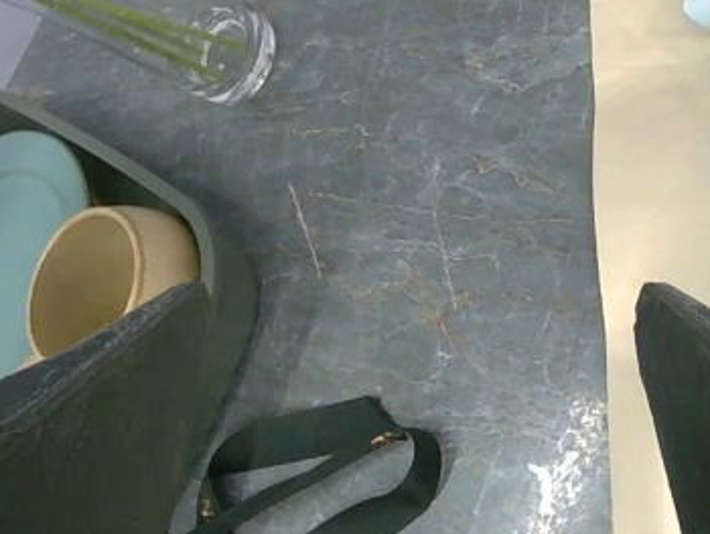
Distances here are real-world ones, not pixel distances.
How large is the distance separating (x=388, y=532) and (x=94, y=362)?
0.311 metres

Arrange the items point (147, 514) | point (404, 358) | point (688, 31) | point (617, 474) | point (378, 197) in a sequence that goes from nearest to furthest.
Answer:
point (147, 514) → point (617, 474) → point (688, 31) → point (404, 358) → point (378, 197)

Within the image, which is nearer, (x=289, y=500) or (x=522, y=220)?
(x=522, y=220)

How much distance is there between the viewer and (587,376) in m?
0.359

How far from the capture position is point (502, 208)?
0.403 meters

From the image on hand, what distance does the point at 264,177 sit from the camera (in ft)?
1.645

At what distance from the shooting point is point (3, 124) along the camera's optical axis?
594 millimetres

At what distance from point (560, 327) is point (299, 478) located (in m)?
0.158

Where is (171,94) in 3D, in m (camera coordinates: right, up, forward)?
(-0.131, 0.124, 0.574)

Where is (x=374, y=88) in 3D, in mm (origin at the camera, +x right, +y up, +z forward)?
(12, 107, 470)

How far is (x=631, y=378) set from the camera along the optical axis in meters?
0.345

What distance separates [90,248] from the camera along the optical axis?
0.451m

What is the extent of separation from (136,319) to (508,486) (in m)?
0.277

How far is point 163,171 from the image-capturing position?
21.87 inches

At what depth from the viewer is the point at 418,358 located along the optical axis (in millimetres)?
409

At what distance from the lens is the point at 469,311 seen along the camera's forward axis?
1.311 feet

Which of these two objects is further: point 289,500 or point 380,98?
point 380,98

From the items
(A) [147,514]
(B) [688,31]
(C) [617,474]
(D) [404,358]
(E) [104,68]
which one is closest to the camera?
(A) [147,514]

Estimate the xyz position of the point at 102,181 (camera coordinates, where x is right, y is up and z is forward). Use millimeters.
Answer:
(-166, 57, 539)

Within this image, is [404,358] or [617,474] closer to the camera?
[617,474]

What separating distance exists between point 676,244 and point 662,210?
0.018m

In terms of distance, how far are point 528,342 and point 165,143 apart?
308 mm

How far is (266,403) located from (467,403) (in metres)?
0.123
